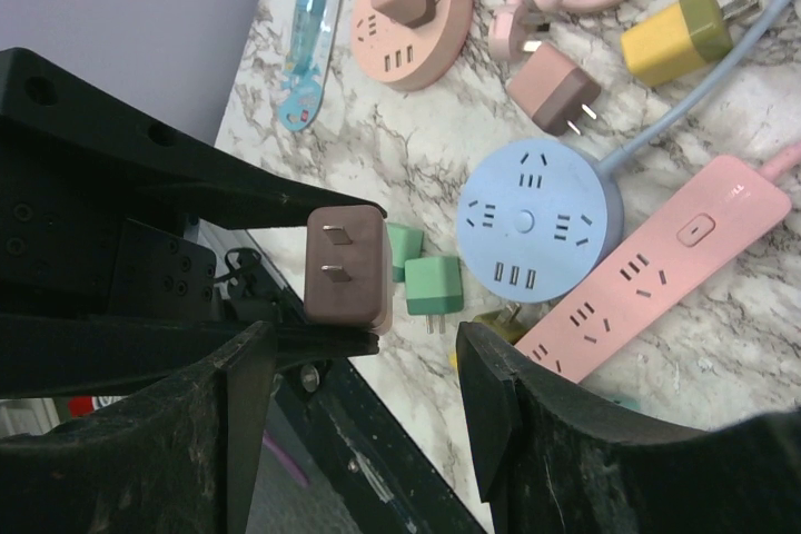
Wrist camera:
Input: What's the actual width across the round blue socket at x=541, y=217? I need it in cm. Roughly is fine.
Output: 11 centimeters.
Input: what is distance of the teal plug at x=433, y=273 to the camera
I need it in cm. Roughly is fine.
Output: 38 centimeters.
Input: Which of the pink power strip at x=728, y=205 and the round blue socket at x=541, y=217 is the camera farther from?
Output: The round blue socket.
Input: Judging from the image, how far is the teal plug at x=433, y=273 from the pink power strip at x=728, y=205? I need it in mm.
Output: 196 millimeters.
